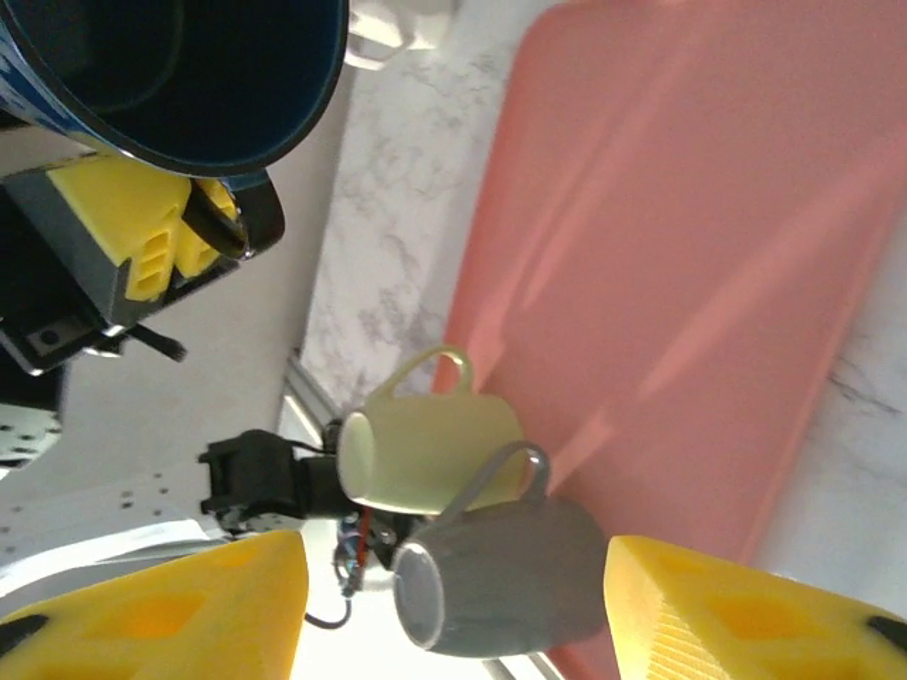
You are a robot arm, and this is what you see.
### If you covered the right half of this photo with your hand, would most of the dark blue mug still be visible?
Yes.

### Should the operator aim the camera further right or left to frame the dark blue mug in the middle?
Left.

### Does dragging the pink tray near column 697, row 177 rightward take it away from the middle of the image?
Yes.

